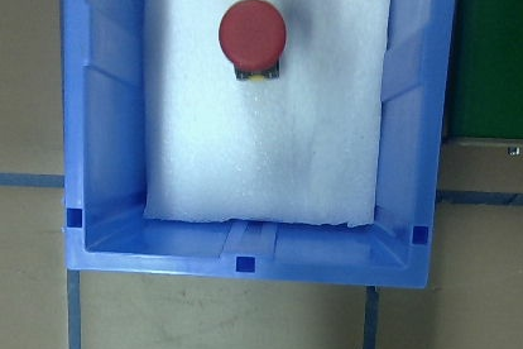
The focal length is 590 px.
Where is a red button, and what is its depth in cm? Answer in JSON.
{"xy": [253, 25], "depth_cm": 32.8}
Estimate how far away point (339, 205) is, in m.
0.423
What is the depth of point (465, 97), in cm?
37.1
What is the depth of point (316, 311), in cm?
47.1
